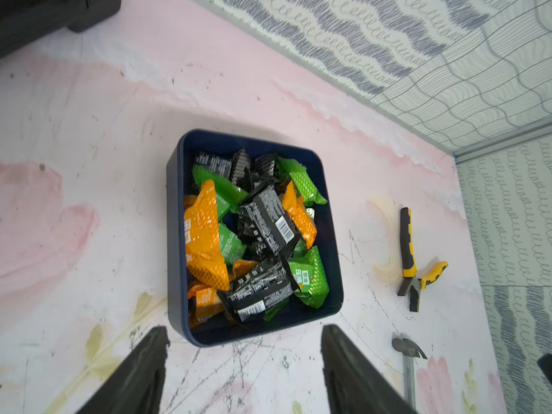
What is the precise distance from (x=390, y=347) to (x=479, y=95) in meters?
0.527

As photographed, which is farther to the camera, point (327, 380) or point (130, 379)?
point (327, 380)

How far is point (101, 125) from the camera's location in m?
0.228

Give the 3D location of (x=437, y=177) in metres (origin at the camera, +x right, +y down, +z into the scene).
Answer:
(0.389, -0.069, 0.650)

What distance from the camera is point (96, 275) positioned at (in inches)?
7.88

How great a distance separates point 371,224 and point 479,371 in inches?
14.63

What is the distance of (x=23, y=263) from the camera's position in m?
0.172

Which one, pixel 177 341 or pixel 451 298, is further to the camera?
pixel 451 298

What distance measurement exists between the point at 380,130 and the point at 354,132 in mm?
92

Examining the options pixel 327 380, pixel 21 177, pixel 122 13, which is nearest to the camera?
pixel 327 380

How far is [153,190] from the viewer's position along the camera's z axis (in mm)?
245

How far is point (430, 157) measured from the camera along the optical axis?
2.159 feet

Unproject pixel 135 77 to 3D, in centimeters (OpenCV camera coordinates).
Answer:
(-16.3, -14.0, 25.9)

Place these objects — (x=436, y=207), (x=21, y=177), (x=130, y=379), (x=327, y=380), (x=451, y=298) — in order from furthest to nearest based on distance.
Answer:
(x=436, y=207) > (x=451, y=298) > (x=21, y=177) > (x=327, y=380) > (x=130, y=379)

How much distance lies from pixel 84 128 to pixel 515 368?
0.936 meters

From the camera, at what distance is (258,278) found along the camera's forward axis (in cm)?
23.5

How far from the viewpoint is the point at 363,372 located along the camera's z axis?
0.073m

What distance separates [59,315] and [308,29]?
1.638 ft

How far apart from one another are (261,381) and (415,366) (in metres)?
0.298

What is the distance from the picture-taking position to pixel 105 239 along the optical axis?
0.210 meters

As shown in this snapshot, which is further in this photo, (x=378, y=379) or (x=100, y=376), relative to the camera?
(x=100, y=376)

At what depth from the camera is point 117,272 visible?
0.210 meters

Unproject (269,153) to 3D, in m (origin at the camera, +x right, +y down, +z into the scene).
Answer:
(-0.010, -0.063, 0.299)
